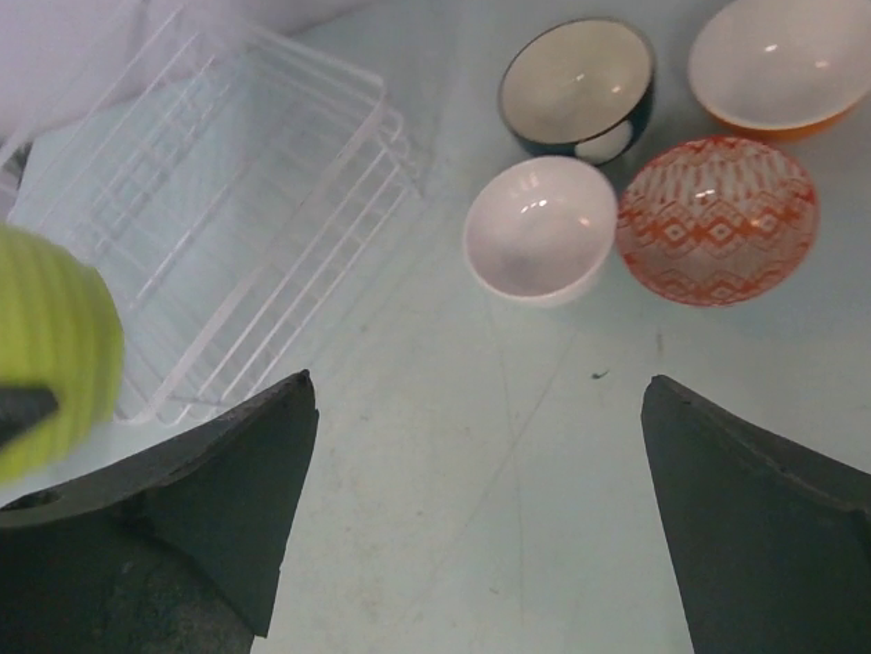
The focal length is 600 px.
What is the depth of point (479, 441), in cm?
42.9
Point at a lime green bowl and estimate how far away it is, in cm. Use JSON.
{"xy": [36, 321], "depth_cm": 21.5}
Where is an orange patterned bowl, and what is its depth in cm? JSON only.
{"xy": [720, 208], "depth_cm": 40.6}
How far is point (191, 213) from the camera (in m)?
0.634
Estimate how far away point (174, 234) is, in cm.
63.2
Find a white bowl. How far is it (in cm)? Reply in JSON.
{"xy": [790, 53], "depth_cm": 41.0}
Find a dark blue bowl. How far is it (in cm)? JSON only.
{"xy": [578, 79], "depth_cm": 46.8}
